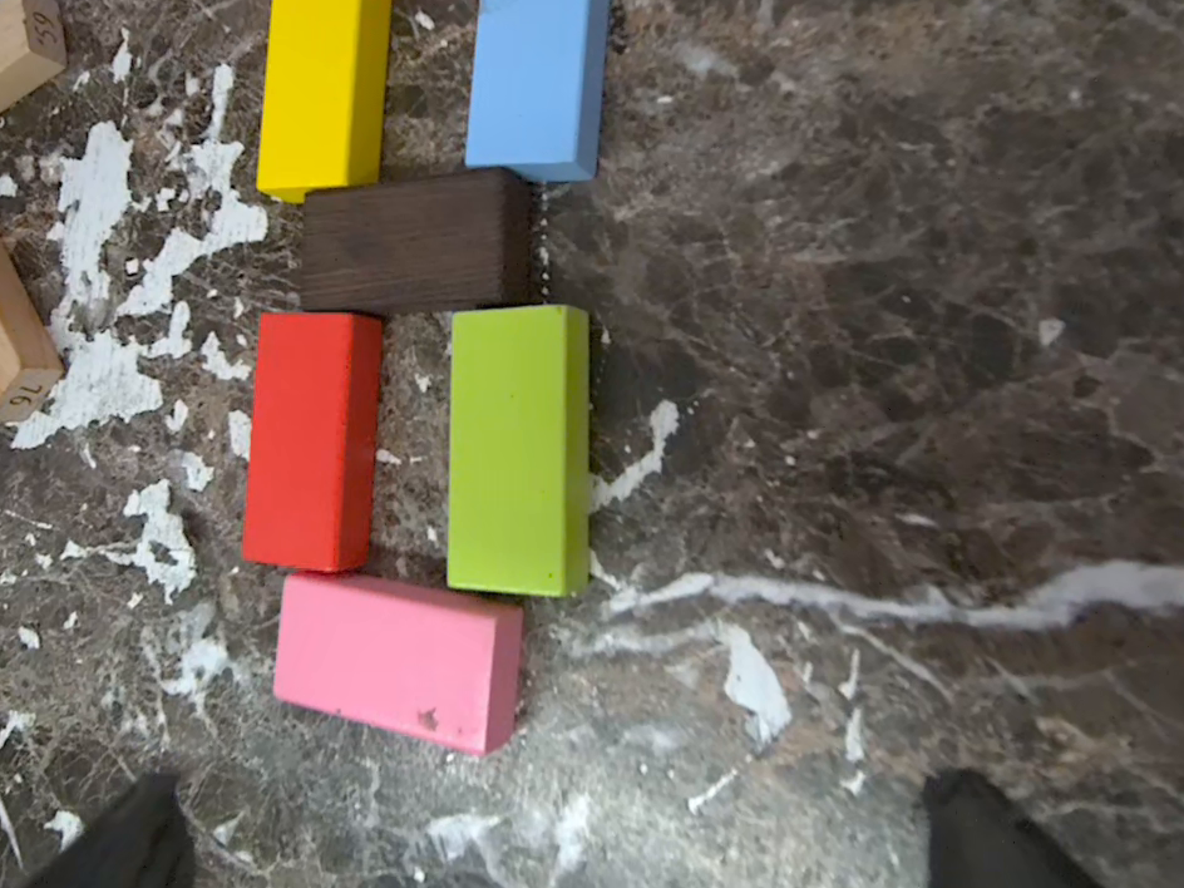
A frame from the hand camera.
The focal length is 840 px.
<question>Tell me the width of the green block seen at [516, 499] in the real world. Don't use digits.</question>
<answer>thirty-two millimetres</answer>
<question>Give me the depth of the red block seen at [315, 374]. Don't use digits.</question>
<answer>two hundred fifteen millimetres</answer>
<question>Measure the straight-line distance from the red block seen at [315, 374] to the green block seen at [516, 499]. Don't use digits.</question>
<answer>sixty-three millimetres</answer>
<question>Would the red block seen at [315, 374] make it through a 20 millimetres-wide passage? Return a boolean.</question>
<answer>false</answer>
